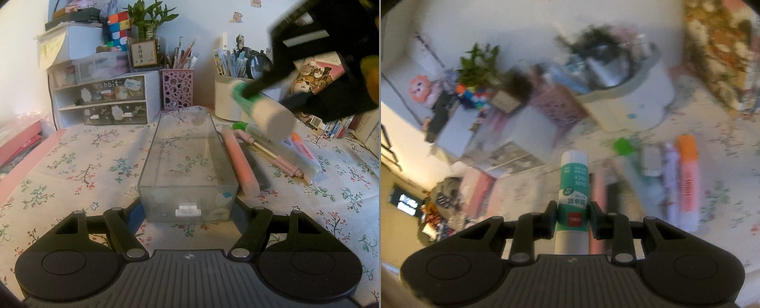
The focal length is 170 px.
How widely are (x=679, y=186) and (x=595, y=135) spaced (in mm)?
181

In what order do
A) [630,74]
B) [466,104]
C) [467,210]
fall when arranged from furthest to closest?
[467,210], [466,104], [630,74]

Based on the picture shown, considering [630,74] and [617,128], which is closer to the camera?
[630,74]

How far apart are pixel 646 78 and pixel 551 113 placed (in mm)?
231

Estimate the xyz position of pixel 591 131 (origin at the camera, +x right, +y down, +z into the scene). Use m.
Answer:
(0.036, -0.062, 0.323)

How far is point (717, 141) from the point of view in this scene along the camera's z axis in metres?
0.162

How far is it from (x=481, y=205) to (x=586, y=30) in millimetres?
683

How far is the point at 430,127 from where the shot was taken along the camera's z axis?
11.59 inches

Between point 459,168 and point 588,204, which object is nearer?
point 588,204

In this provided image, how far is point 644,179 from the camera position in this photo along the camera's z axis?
0.647 feet

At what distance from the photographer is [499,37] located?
26.7 centimetres

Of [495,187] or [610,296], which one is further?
[495,187]

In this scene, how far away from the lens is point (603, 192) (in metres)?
0.244

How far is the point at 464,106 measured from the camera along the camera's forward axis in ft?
1.146

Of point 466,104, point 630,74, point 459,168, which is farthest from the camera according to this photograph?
point 459,168

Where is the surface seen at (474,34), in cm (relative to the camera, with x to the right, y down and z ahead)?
(-20.5, -27.4, 25.1)

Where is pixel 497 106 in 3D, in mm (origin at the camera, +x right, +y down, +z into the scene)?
(-163, -128, 347)

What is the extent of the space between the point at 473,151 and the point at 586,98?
0.870ft

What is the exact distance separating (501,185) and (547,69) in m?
0.324

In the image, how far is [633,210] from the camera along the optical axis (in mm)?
201

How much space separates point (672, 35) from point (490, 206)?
598 millimetres

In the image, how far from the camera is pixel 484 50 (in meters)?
0.273

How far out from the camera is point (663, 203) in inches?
6.89
